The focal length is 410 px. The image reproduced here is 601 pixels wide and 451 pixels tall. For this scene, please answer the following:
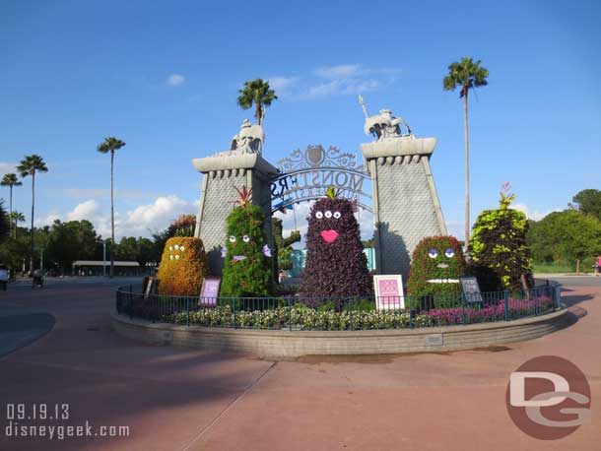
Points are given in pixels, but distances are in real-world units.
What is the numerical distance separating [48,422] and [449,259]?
359 inches

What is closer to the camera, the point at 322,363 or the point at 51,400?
the point at 51,400

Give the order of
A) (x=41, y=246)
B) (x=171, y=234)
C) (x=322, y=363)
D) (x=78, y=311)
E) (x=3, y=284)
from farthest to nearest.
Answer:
(x=41, y=246) > (x=171, y=234) > (x=3, y=284) > (x=78, y=311) > (x=322, y=363)

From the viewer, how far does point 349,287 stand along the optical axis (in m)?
10.7

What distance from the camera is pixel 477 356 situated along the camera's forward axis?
812 centimetres

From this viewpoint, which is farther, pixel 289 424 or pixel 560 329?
pixel 560 329

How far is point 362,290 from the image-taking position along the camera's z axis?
10.9 meters

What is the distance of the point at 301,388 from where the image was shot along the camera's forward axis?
6.24m

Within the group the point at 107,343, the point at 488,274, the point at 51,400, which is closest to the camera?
the point at 51,400

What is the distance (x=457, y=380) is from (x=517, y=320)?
13.5ft

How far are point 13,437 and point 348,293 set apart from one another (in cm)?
756

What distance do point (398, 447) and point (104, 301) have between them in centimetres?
1890

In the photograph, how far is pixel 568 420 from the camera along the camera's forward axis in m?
4.89

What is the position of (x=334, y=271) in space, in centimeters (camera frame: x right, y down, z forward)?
(89, 120, 1076)

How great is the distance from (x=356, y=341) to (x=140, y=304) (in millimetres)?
6204

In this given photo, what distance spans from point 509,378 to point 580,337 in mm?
4780

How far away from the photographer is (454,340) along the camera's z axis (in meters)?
8.74

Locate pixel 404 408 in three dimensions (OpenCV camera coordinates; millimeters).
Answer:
(1351, 2376, 5348)

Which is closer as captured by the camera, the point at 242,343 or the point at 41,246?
the point at 242,343

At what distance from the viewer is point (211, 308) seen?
11.0 m

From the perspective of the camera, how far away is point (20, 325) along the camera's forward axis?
41.2 ft

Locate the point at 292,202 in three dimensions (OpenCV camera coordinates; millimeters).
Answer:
(-326, -902, 16031)

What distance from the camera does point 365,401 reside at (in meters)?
5.63
